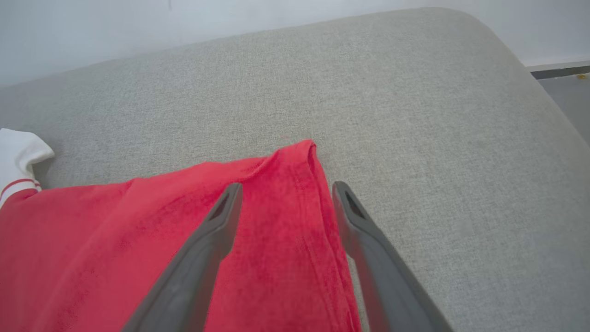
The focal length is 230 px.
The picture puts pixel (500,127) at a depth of 21 centimeters.
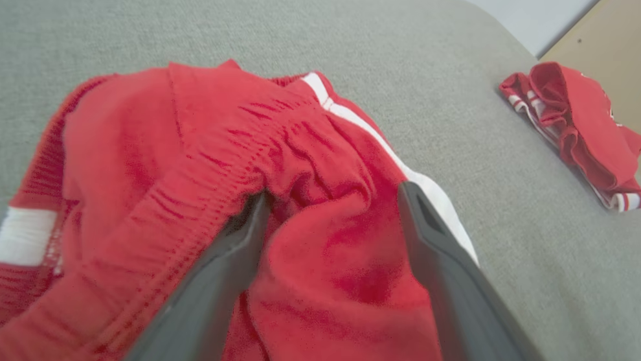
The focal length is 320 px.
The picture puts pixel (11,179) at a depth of 13 centimeters.
